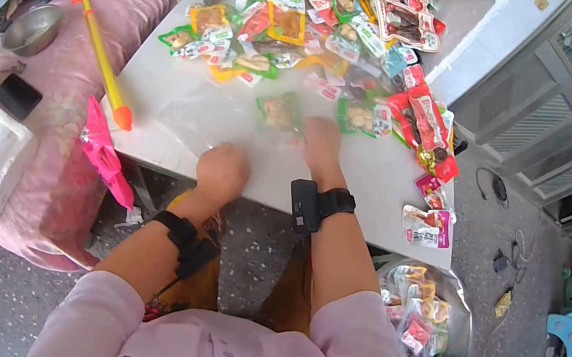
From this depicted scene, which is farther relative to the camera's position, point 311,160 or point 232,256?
point 232,256

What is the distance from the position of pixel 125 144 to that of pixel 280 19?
1.333 ft

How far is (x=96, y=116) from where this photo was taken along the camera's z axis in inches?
16.78

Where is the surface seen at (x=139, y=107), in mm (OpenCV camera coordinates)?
(-263, -133, 464)

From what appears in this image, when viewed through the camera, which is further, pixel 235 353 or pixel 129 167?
pixel 129 167

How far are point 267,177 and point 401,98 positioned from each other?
38.1 cm

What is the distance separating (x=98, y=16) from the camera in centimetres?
55.5

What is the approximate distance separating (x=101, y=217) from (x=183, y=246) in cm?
60.8

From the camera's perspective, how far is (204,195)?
394mm

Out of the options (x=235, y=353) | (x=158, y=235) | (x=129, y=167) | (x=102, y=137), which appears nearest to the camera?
(x=235, y=353)

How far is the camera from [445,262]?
56.4 centimetres

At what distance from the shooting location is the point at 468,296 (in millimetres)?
896

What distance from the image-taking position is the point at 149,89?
1.581ft

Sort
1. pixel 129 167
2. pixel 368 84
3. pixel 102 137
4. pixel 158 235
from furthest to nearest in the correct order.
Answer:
pixel 368 84 > pixel 129 167 > pixel 102 137 > pixel 158 235

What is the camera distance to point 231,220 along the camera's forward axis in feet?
3.00

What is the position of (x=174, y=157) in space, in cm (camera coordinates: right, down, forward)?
(-18.1, -3.7, 44.6)

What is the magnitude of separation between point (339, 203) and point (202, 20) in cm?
48.5

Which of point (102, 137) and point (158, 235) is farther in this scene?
point (102, 137)

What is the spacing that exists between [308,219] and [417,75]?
52.5cm

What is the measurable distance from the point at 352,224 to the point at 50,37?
0.82m

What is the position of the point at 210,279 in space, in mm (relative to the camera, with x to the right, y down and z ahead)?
(-127, 174, 461)

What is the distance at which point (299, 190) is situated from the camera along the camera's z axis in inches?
15.11

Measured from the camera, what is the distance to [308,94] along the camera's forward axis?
570 millimetres
